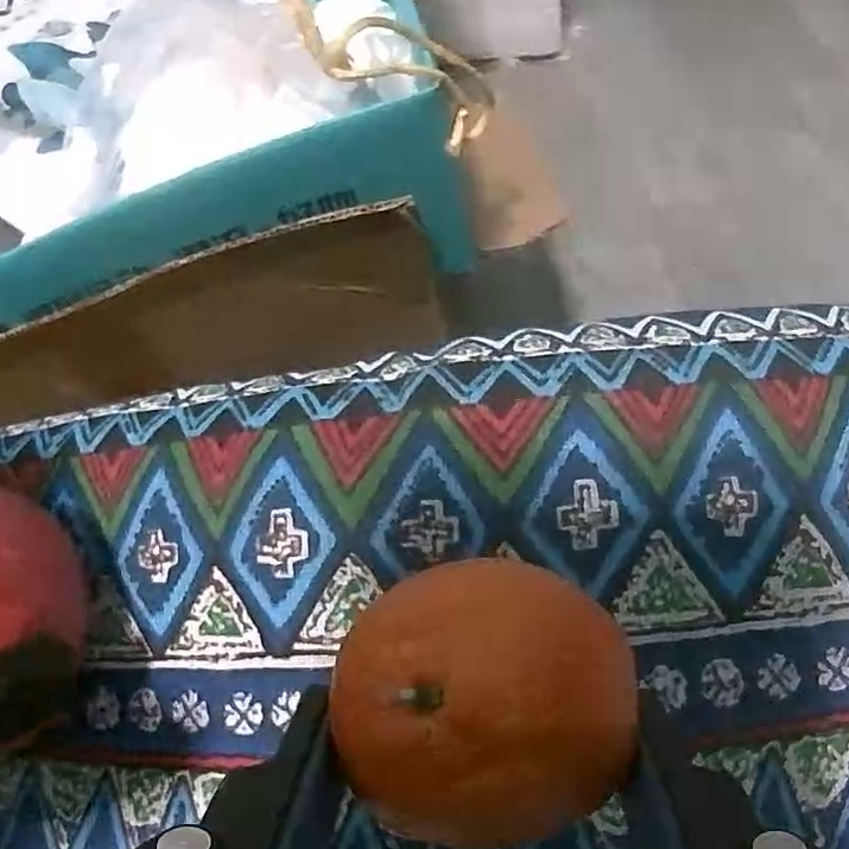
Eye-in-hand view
Verify: width of the small round orange fruit @ [481, 714] > 7 centimetres?
Nope.

Please report the distance between the lens and the small round orange fruit @ [481, 714]. Answer in a sentence.
In this image, the depth of the small round orange fruit @ [481, 714] is roughly 9.1 centimetres.

